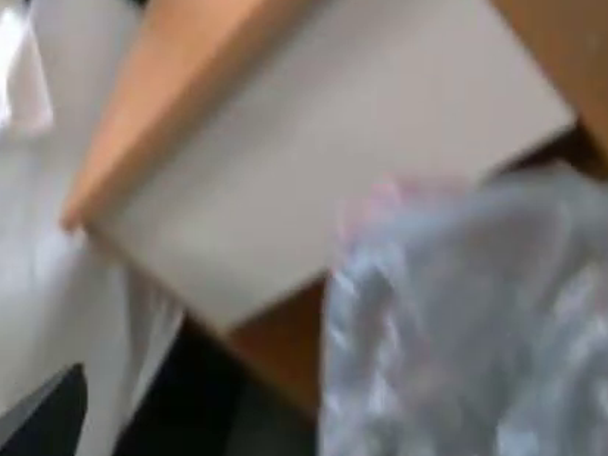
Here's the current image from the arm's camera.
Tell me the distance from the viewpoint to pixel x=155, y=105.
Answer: Approx. 47.4 centimeters.
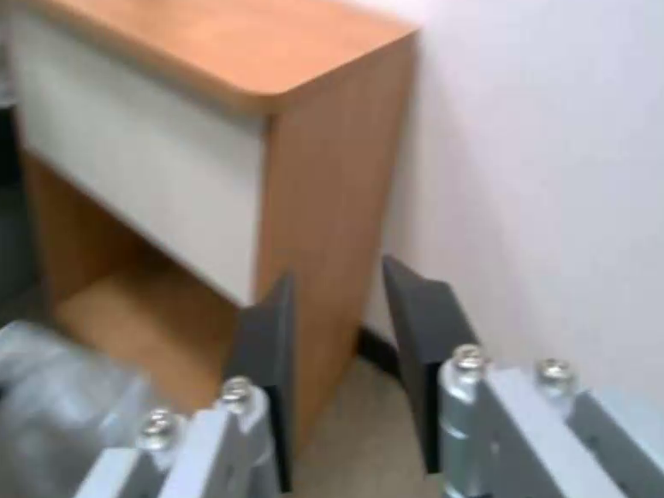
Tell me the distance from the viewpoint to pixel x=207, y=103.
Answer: Approx. 32.4 centimeters.
